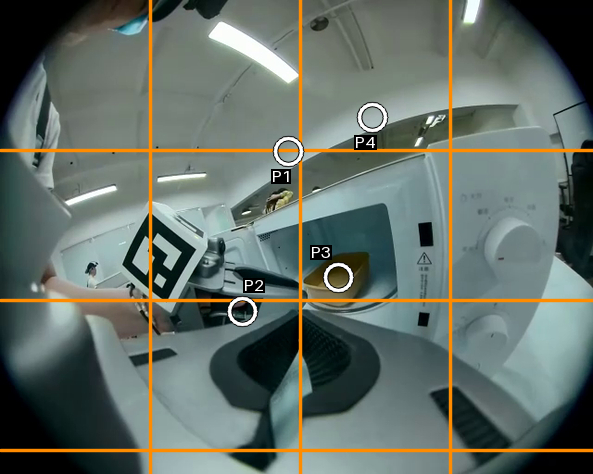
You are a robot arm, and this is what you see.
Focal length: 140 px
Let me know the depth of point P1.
~2.8 m

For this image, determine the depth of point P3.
~0.3 m

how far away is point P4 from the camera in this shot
~1.8 m

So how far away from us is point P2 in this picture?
~0.1 m

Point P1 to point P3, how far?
~3.2 m

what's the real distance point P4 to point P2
~3.1 m

